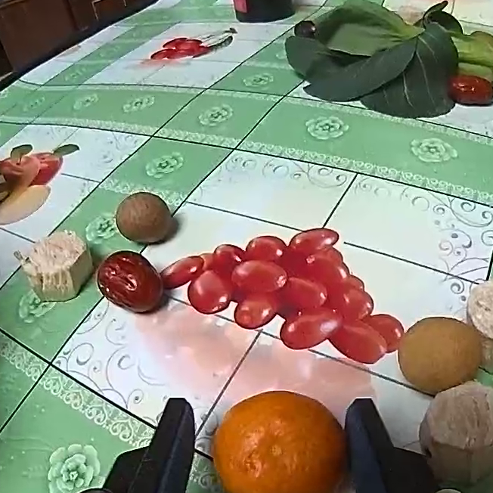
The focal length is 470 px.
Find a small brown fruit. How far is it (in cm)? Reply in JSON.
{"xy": [142, 216], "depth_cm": 18.4}
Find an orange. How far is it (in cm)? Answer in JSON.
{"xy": [277, 448], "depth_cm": 10.4}
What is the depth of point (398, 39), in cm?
24.3
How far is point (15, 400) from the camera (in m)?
0.155
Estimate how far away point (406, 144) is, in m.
0.218
